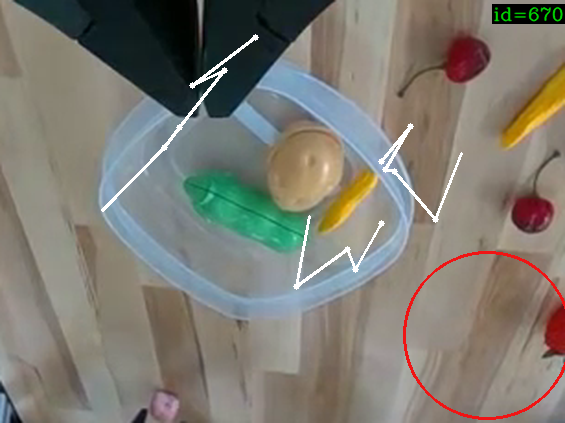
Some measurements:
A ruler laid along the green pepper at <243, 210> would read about nine centimetres.
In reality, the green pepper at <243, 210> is three centimetres wide.
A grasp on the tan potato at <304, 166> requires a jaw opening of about five centimetres.
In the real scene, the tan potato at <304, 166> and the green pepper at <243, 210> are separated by six centimetres, point to point.
